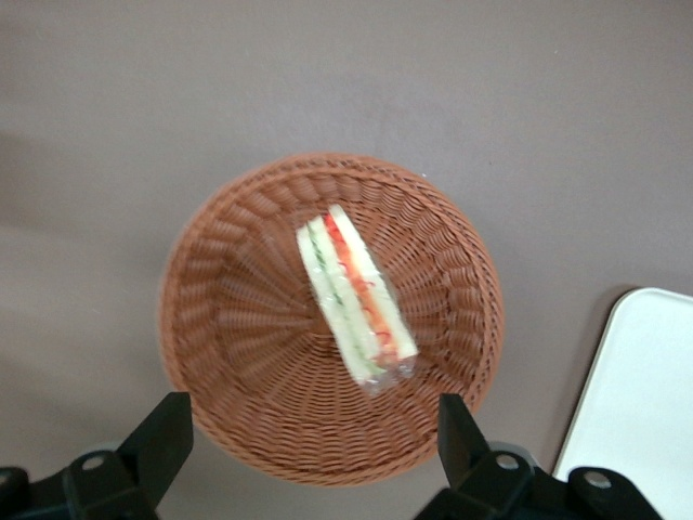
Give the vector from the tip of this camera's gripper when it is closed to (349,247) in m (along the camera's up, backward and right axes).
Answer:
(0.067, -0.167, 0.012)

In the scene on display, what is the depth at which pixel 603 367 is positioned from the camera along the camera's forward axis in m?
0.412

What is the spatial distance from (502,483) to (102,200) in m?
0.411

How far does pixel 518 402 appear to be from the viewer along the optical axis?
1.379ft

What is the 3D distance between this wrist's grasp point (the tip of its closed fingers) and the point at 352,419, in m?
0.269

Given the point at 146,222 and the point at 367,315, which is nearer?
the point at 367,315

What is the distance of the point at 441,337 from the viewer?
0.395m

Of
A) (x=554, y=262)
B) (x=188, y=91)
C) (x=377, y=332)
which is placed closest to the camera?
(x=377, y=332)

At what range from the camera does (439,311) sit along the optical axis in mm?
392

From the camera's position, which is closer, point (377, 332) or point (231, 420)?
point (377, 332)

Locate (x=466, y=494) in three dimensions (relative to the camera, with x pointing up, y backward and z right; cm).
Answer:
(-4.8, -8.8, 2.5)

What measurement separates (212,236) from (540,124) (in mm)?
310

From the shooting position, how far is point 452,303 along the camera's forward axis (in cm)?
38.7

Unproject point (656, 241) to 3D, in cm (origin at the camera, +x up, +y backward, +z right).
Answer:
(2.4, -39.8, 29.3)

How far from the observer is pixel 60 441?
424 millimetres

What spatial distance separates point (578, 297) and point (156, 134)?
1.399 feet

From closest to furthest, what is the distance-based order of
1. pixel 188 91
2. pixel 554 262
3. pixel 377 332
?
pixel 377 332, pixel 188 91, pixel 554 262

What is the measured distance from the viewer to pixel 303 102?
0.378m

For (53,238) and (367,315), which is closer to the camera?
(367,315)

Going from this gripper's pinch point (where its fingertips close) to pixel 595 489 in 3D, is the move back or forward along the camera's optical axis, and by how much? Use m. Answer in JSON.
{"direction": "back", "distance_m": 0.072}

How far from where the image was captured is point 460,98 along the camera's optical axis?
378 mm

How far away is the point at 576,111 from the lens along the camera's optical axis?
380 mm

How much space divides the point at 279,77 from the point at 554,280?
31.9cm

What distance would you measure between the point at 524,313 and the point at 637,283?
11.2cm

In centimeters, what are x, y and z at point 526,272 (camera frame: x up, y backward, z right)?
(-0.6, -40.2, 17.0)

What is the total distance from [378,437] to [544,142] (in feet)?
1.030

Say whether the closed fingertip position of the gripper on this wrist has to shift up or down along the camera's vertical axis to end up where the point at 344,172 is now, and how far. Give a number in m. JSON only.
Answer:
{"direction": "up", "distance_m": 0.125}
